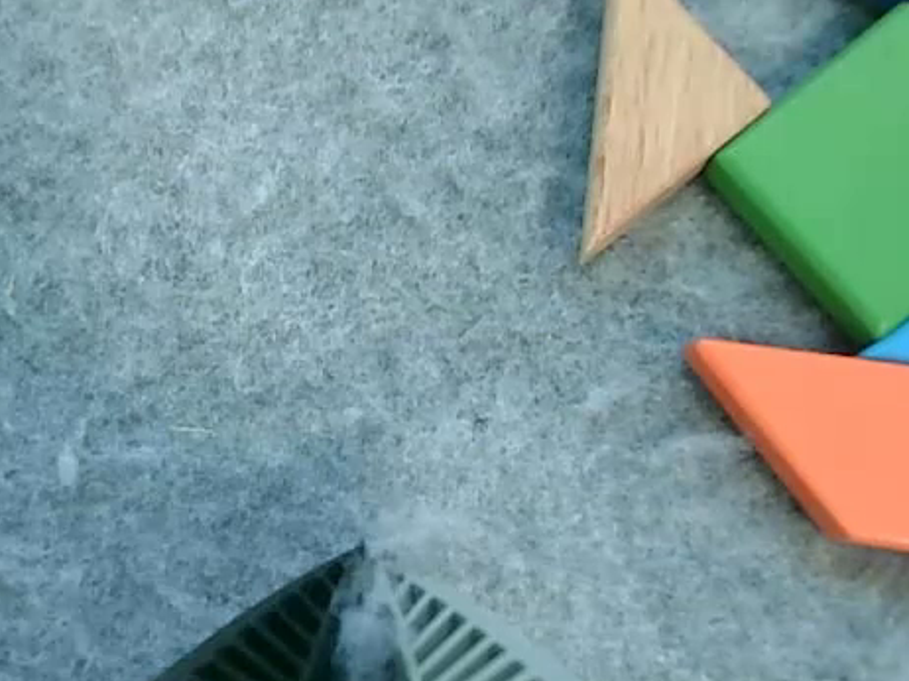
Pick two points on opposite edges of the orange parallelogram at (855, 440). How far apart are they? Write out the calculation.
Physical size ≈ 2.4 cm
Edges: (843, 539), (866, 361)
Size in pixels = √((866 - 843)² + (539 - 361)²) = 179 px
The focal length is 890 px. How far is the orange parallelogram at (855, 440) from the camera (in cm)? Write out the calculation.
Distance from the camera = focal length × physical size / size in pixels = 890 × 2.4 / 179 = 11.9 cm
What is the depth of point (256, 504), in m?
0.137
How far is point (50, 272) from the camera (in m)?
0.144
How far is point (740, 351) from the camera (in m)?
0.121
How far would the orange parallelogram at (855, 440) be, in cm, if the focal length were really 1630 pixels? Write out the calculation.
Distance from the camera = focal length × physical size / size in pixels = 1630 × 2.4 / 179 = 21.9 cm
